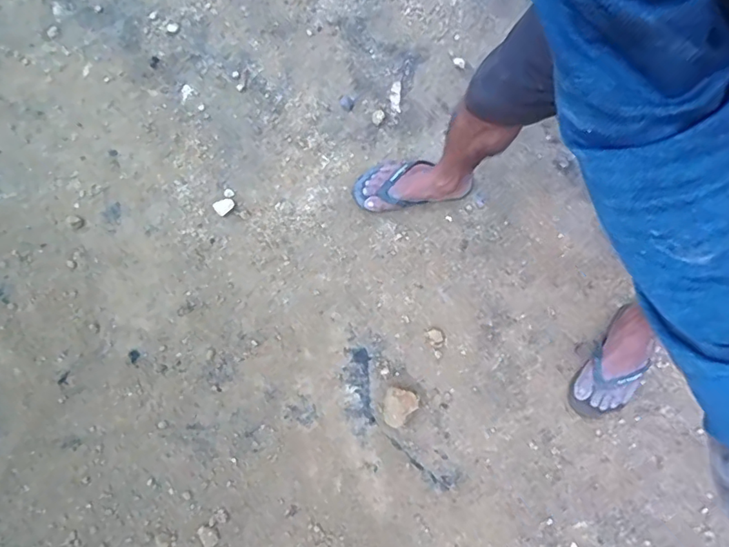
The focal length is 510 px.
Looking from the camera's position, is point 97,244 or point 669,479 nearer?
point 669,479

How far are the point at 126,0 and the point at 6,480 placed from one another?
1.12 m

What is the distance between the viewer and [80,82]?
1.23m

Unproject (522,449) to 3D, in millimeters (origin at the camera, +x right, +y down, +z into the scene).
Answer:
(322, 358, 1048)

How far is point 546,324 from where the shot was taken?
109.5 cm

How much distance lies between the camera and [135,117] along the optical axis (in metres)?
1.21

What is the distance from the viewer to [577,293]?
3.631 feet

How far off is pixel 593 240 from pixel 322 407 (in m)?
0.69

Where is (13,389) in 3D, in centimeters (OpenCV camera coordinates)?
(-72.9, 24.1, 106.9)

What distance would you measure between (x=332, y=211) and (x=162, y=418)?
57.2cm

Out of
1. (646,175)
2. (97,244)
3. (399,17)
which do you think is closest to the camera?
(646,175)

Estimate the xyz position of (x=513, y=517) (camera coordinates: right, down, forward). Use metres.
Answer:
(0.297, 0.487, 1.026)

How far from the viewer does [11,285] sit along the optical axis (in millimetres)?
1121

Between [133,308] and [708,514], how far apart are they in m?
1.23

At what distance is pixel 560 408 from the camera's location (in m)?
1.06

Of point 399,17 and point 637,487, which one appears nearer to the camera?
point 637,487

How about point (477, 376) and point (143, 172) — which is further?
point (143, 172)

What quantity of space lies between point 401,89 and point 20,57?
91.5cm

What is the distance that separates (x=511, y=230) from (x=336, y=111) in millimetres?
488

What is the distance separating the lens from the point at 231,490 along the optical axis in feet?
3.43

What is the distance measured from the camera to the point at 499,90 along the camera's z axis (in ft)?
2.19

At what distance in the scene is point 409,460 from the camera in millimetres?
1055

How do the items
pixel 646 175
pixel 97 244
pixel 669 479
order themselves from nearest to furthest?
pixel 646 175 < pixel 669 479 < pixel 97 244
